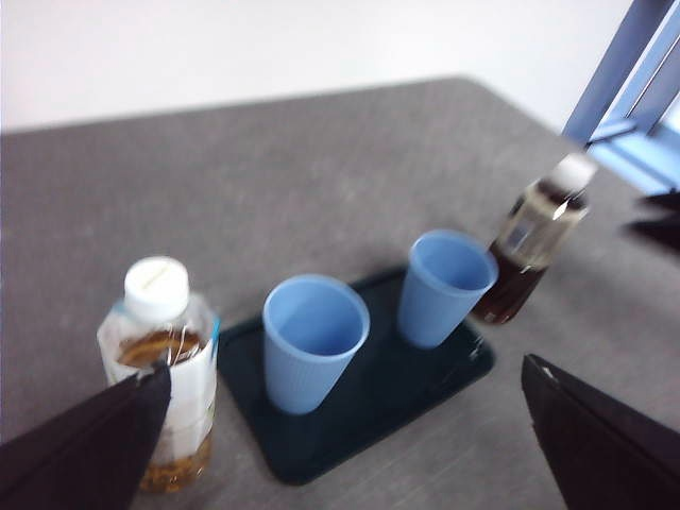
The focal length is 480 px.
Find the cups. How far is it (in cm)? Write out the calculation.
Position in the image: (312, 340)
Endpoints: (266, 391), (342, 282)
Size in the image = √((342 - 266)² + (391 - 282)²) = 133 px
Actual size ≈ 11.9 cm
Distance = focal length · actual size / size in the image = 480 · 11.9 / 133 = 42.9 cm
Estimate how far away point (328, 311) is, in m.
0.427
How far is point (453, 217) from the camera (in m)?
0.717
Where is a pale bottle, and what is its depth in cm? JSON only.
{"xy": [191, 396], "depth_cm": 27.9}
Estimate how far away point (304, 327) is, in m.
0.437
